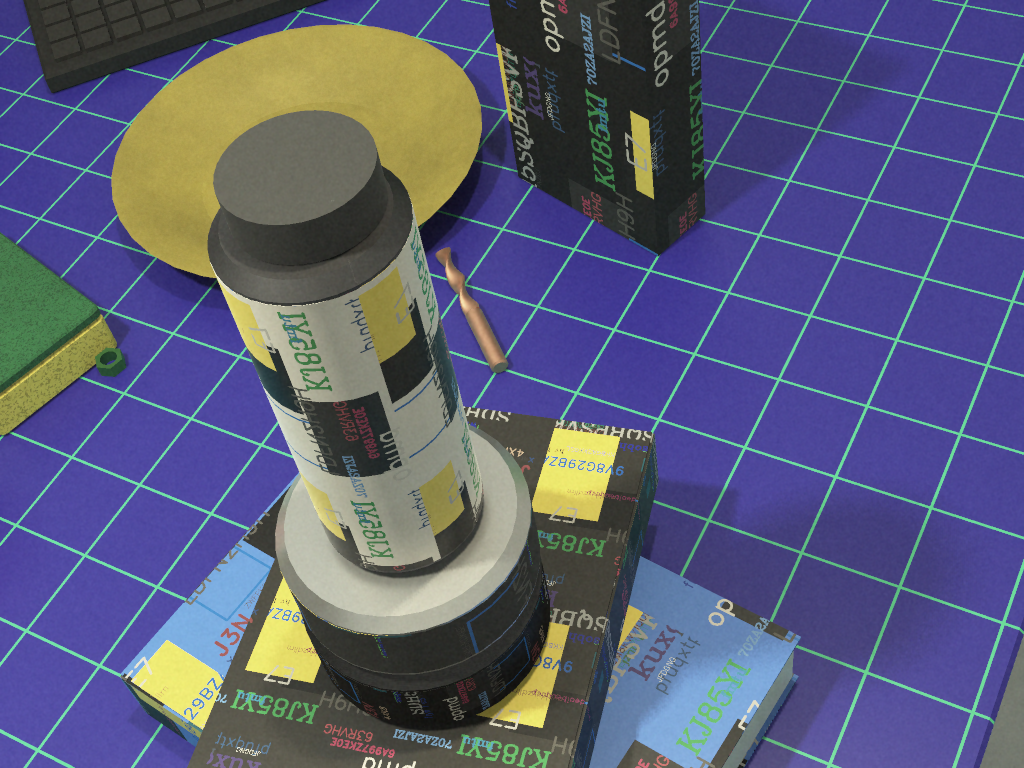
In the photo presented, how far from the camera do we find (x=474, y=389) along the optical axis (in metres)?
0.660

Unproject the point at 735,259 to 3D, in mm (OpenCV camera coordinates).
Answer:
(110, -61, 690)

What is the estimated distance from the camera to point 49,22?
864 mm

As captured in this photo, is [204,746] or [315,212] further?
[204,746]

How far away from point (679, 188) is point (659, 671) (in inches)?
10.15

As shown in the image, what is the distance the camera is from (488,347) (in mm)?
664

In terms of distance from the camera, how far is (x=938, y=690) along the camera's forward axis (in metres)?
0.537

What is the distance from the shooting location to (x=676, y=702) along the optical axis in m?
0.513

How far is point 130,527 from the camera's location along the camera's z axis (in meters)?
0.635

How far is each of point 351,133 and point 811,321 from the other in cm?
36.2

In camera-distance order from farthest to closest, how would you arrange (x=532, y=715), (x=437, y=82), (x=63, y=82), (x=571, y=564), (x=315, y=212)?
(x=63, y=82) > (x=437, y=82) > (x=571, y=564) > (x=532, y=715) > (x=315, y=212)

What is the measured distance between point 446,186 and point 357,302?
0.383 m

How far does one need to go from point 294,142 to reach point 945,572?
346 millimetres

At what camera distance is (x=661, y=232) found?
68.8 centimetres

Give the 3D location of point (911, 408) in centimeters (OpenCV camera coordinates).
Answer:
(17.7, 1.1, 62.1)

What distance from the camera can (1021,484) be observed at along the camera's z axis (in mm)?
590

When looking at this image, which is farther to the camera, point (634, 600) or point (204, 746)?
point (634, 600)

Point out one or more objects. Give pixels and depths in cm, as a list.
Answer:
- cap (301, 187): 33.8 cm
